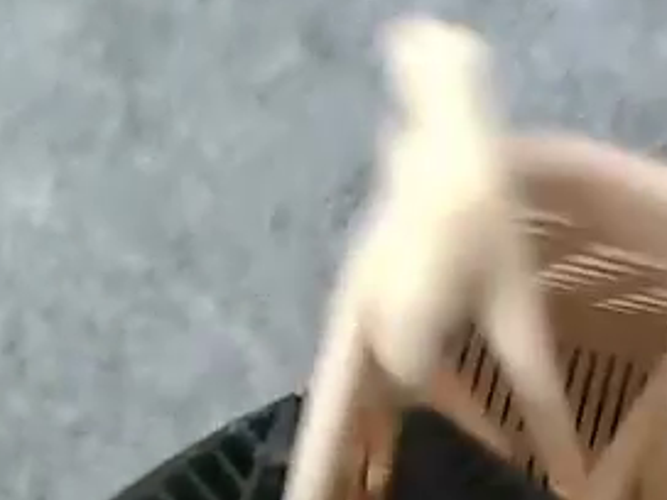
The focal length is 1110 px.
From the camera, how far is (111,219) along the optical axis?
0.841ft

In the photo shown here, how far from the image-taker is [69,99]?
0.839ft

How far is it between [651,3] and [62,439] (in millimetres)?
166

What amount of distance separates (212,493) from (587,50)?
0.542ft

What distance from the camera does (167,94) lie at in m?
0.254

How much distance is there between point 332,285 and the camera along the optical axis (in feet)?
0.830

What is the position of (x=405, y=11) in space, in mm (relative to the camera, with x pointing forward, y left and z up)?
(249, -16, 54)

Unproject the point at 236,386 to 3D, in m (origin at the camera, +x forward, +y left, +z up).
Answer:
(0.257, 0.022, -0.031)

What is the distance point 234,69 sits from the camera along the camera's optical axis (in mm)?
252

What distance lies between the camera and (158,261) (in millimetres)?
256

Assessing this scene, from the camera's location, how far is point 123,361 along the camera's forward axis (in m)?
0.258

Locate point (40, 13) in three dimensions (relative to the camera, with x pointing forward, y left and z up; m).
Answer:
(0.256, 0.066, 0.054)

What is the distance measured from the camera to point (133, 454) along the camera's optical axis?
0.852ft

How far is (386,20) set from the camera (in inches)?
9.82

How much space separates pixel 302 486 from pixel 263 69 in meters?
0.150

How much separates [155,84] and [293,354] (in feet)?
0.225

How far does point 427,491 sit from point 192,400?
149mm
